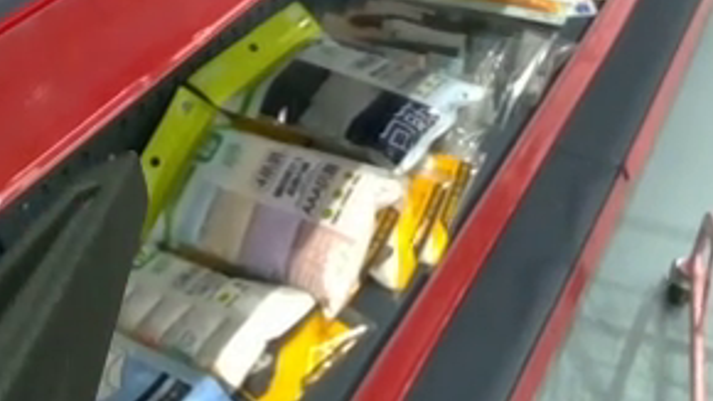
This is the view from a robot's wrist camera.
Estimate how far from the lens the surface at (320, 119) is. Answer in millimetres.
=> 720
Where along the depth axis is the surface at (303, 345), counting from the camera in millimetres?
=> 633
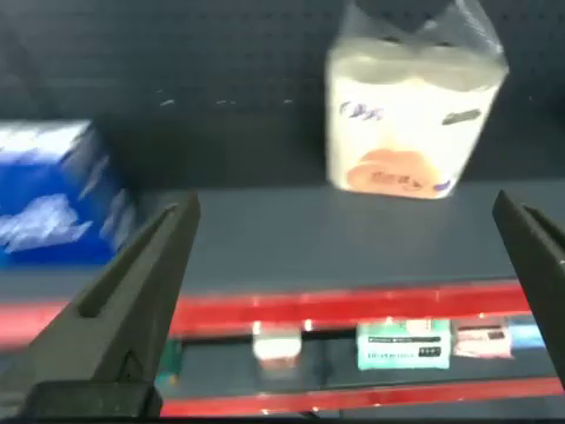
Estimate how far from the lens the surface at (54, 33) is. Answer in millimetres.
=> 517
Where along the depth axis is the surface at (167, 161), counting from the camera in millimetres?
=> 514
